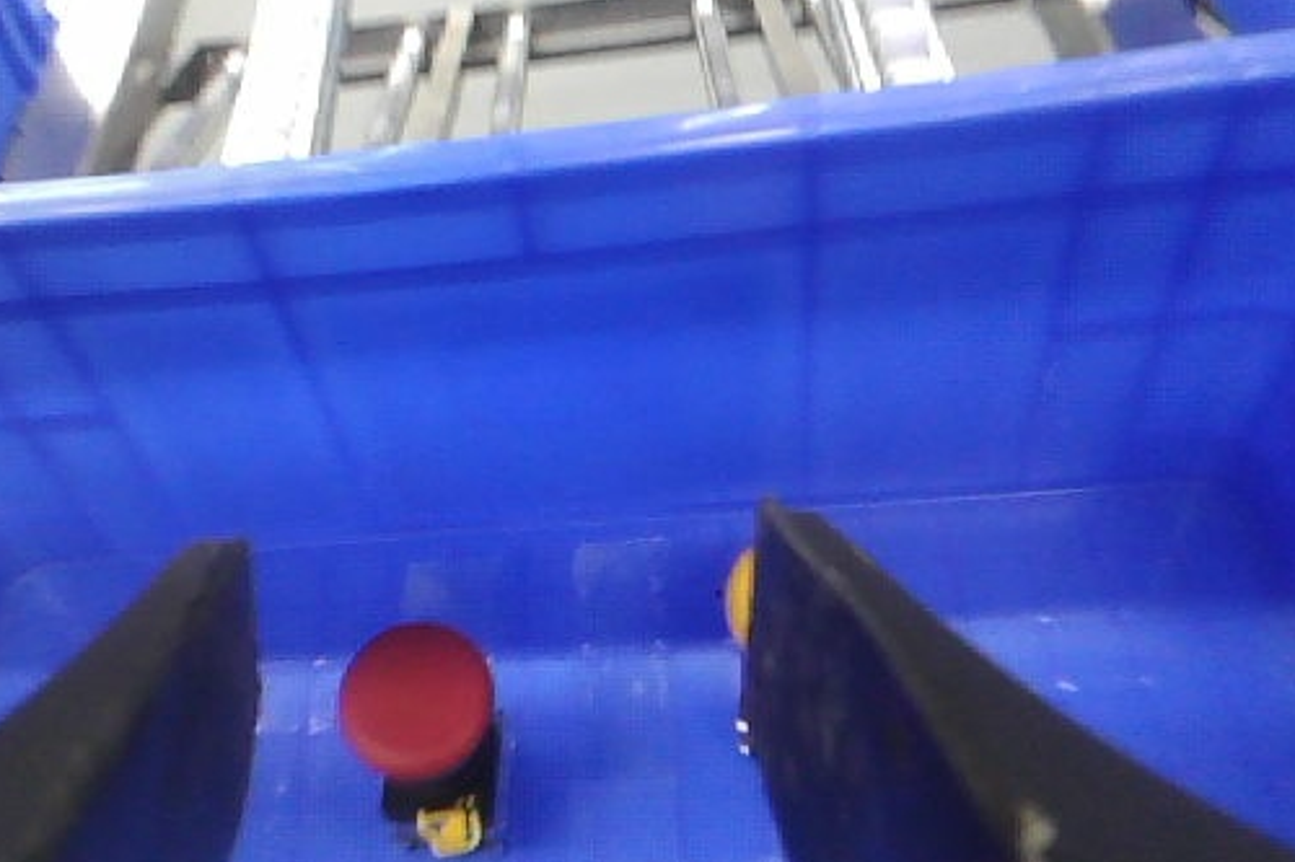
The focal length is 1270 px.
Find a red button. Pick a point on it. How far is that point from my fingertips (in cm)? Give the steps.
Where the fingertips would meet: at (498, 617), depth: about 11.7 cm
Red button: at (415, 700), depth: about 30.6 cm
Forward = object depth - fingertip depth = 30.6 - 11.7 = 18.9 cm
Right of the fingertips: about -1.9 cm
Down from the fingertips: about 7.1 cm
Straight-line distance = sqrt(forward^2 + right^2 + down^2) = sqrt(18.9^2 + (-1.9)^2 + 7.1^2) = 20.3 cm
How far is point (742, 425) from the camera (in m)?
0.37
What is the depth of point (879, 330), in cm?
33.8
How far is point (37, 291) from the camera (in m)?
0.34
